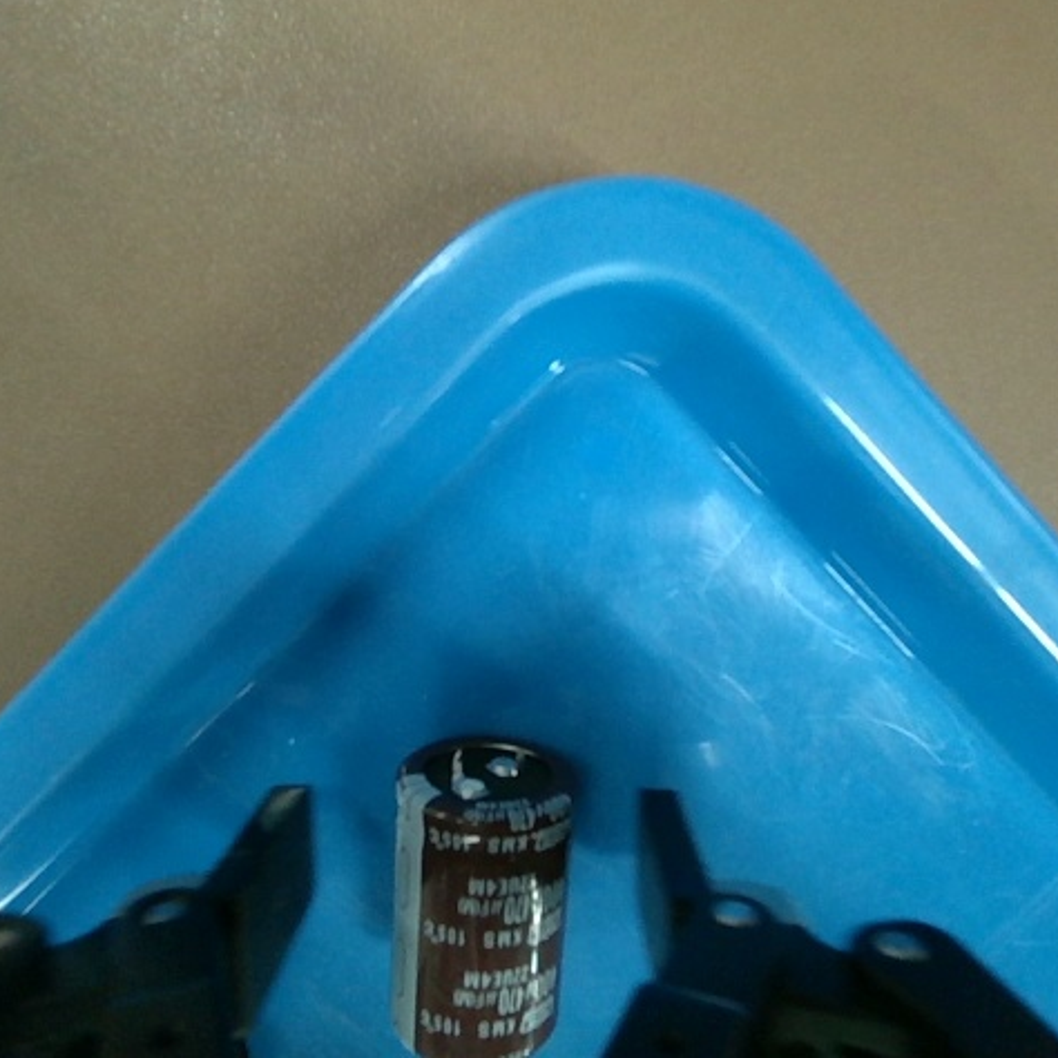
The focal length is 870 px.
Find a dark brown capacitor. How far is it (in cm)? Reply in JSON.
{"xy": [487, 902], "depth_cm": 13.3}
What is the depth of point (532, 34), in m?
0.138
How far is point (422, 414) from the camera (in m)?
0.118
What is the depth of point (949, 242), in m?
0.145
